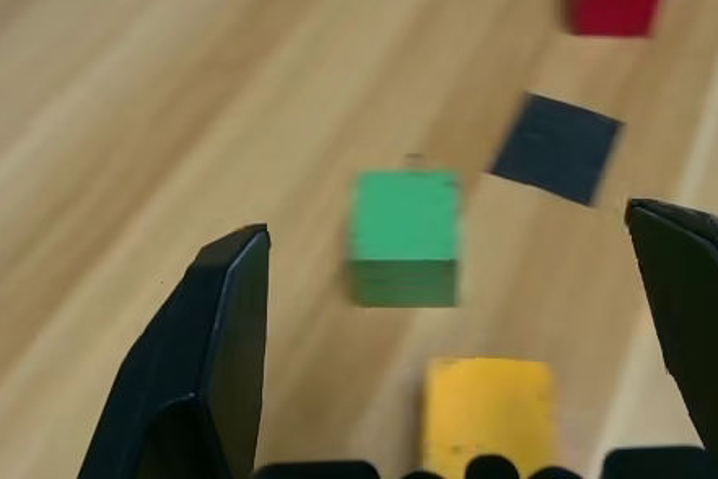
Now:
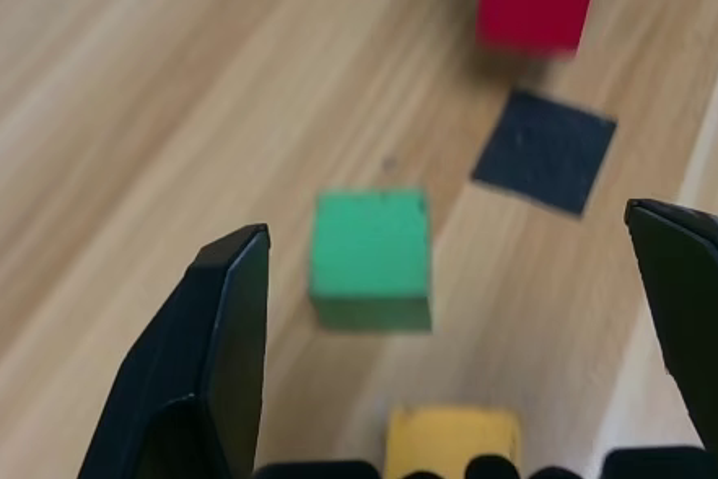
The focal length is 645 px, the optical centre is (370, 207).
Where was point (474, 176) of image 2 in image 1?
[490, 170]
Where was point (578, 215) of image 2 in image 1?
[587, 206]
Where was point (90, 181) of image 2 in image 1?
[128, 167]
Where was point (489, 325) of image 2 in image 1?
[508, 300]
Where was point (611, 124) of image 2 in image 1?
[615, 124]
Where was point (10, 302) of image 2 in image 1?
[51, 275]
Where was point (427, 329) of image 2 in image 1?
[451, 303]
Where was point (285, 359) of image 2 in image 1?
[317, 329]
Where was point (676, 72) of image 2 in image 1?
[675, 80]
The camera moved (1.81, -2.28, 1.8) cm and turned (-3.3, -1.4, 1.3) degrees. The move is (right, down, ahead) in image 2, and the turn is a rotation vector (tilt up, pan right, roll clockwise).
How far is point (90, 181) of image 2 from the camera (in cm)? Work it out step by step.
Match in image 1: (128, 167)
Lens distortion: small
Without the rotation = (128, 167) rotated by (3.3, 1.4, -1.3) degrees = (143, 135)
Shift in x = 143 − 90 = 53 px
Pixels from centre = 143 − 370 = -227 px
Depth = (focal length × move right − pixels from centre × move ahead) / shift = (645 × 1.81 − (-227) × 1.8) / 53 = (1167.45 − (-408.6)) / 53 = 1576.05 / 53 = 29.7 cm
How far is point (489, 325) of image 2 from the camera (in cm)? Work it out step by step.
Match in image 1: (508, 300)
Lens distortion: small
Without the rotation = (508, 300) rotated by (3.3, 1.4, -1.3) degrees = (525, 259)
Shift in y = 259 − 325 = -66 px
Pixels from centre = 259 − 207 = 52 px
Depth = (focal length × move down − pixels from centre × move ahead) / shift = (645 × (-2.28) − 52 × 1.8) / (-66) = (-1470.6 − 93.6) / (-66) = -1564.2 / (-66) = 23.7 cm
